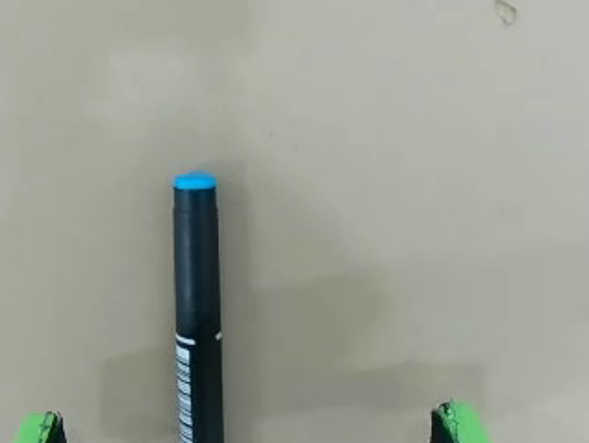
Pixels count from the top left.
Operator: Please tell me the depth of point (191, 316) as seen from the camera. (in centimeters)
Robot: roughly 14.5 centimeters
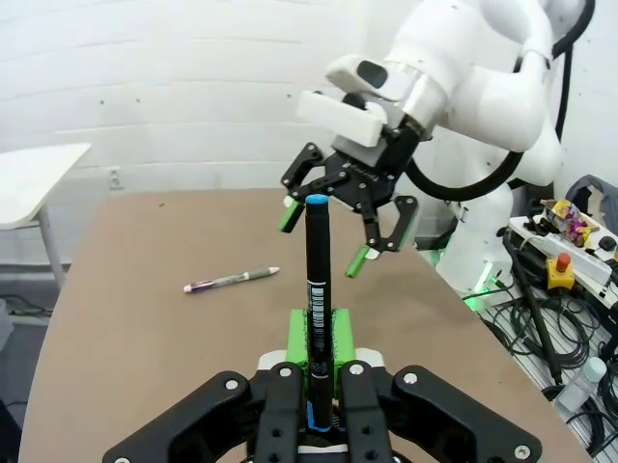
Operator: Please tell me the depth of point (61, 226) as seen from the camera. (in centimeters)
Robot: roughly 140.5 centimeters
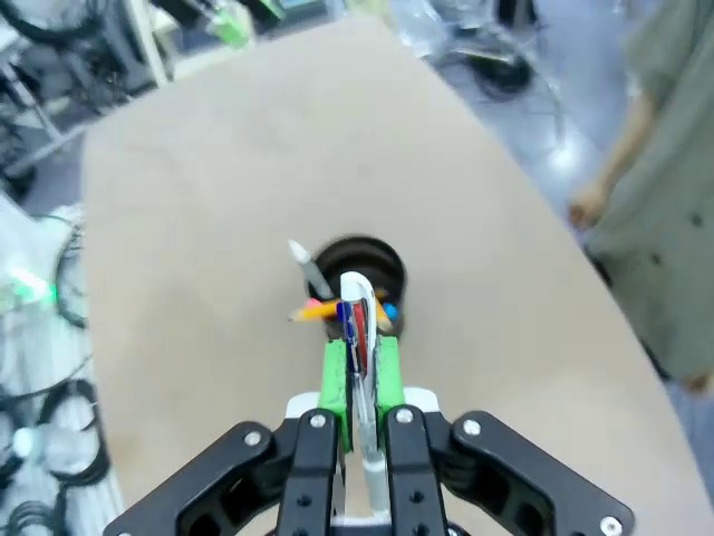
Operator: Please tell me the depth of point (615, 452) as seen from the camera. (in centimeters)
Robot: roughly 32.2 centimeters
